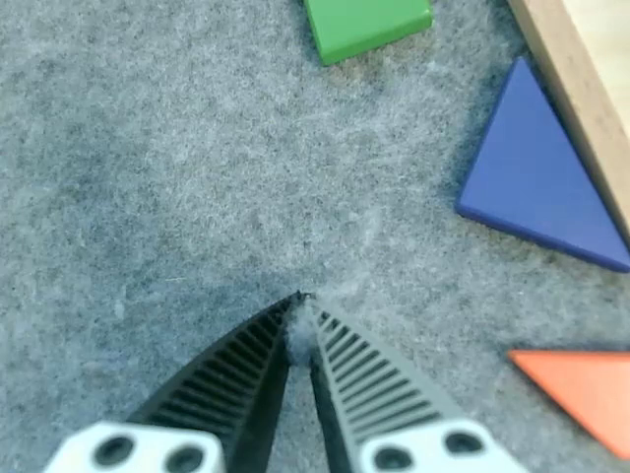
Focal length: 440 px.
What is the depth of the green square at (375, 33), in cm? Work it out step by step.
Physical size ~ 3.1 cm
Edge pixels: (312, 33), (415, 33)
Size in the image = 415 - 312 = 103 px
Depth = focal length * physical size / size in the image = 440 * 3.1 / 103 = 13.2 cm
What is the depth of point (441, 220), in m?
0.130
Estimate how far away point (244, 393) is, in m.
0.092
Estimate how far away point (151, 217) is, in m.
0.146
